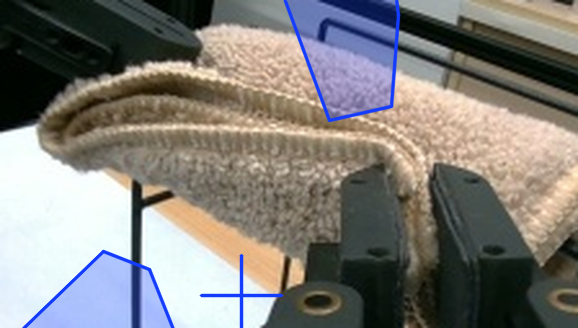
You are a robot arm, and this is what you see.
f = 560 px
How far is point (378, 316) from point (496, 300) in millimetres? 16
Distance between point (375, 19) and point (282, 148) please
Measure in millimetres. 1098
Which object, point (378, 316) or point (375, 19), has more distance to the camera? point (375, 19)
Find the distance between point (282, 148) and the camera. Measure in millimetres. 115
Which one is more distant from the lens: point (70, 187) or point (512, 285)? point (70, 187)
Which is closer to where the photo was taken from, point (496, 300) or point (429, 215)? point (496, 300)
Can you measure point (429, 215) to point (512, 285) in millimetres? 28
